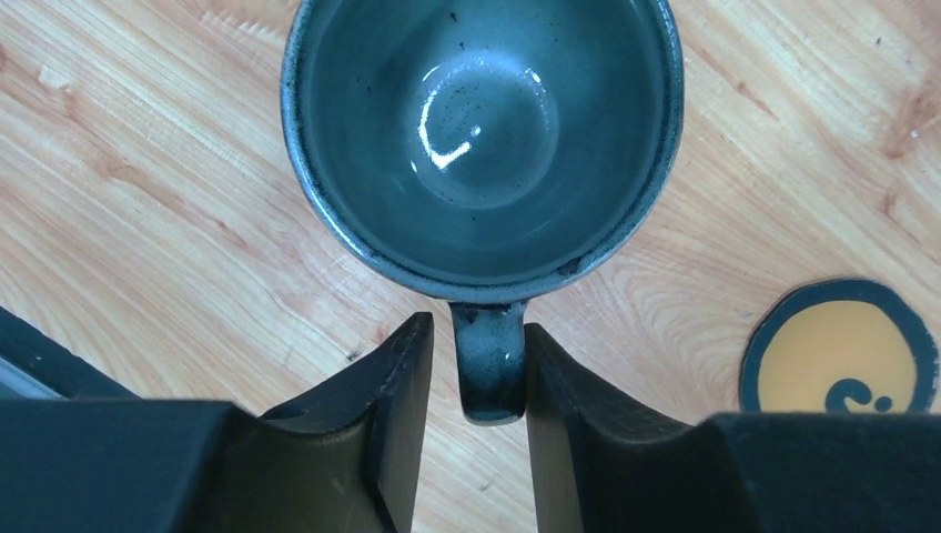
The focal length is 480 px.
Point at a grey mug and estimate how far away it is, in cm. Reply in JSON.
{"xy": [482, 113], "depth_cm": 12.6}
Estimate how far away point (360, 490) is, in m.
0.065
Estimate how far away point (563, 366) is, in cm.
10.2
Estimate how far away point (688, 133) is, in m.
0.181
